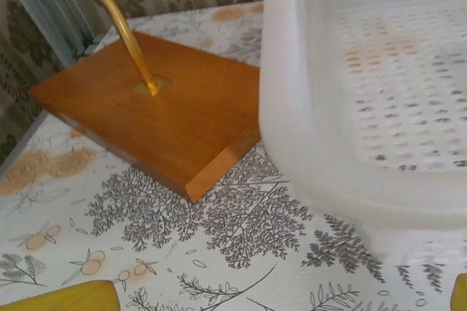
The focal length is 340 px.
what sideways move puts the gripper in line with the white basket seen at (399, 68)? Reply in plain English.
The left/right gap between the gripper fingers and the white basket seen at (399, 68) measures 0.094m right.
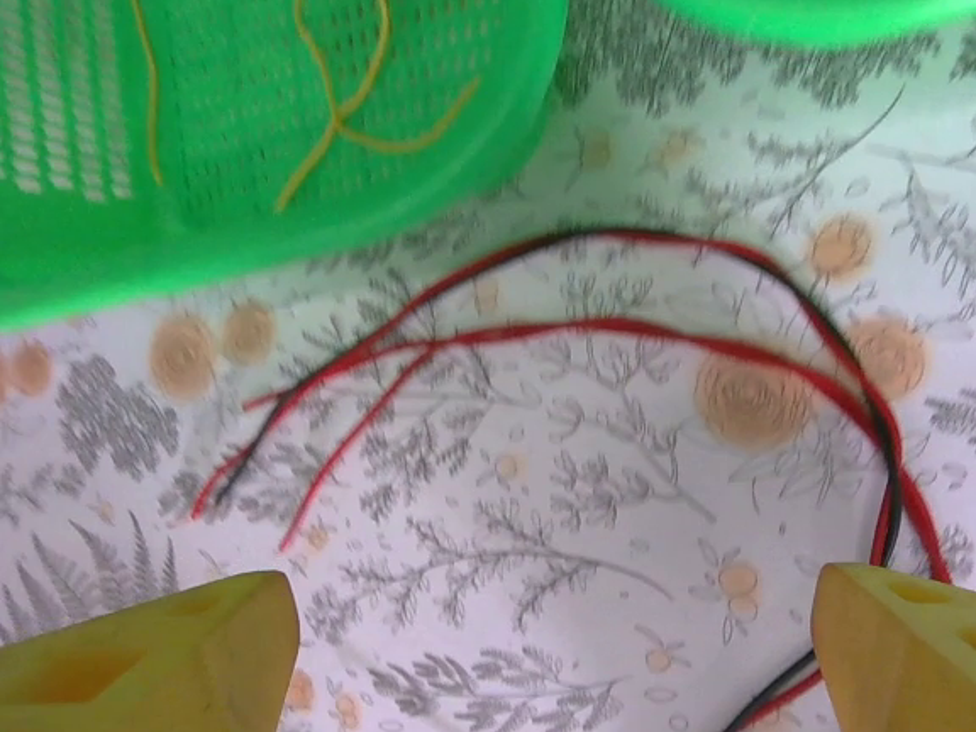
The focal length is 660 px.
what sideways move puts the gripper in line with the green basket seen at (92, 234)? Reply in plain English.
The left/right gap between the gripper fingers and the green basket seen at (92, 234) measures 0.196m left.
